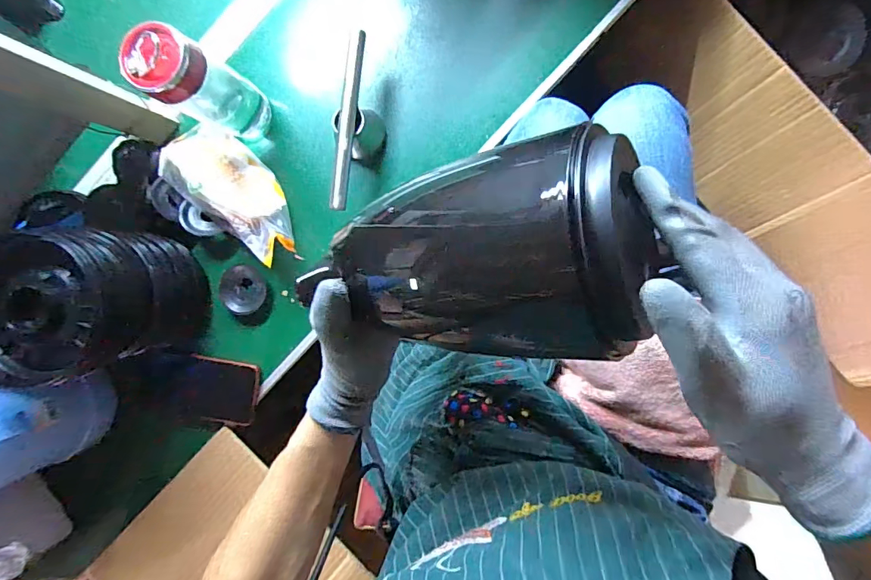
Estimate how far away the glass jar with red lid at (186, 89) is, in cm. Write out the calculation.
Edges: (121, 42), (271, 121)
Physical size ≈ 18.8 cm
Apparent size = √((271 - 121)² + (121 - 42)²) = 170 px
Focal length ≈ 460 px
Distance = focal length × physical size / apparent size = 460 × 18.8 / 170 = 50.9 cm
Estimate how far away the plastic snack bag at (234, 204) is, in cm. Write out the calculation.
Edges: (169, 142), (296, 253)
Physical size ≈ 20.1 cm
Apparent size = √((296 - 169)² + (253 - 142)²) = 169 px
Distance = focal length × physical size / apparent size = 460 × 20.1 / 169 = 54.7 cm
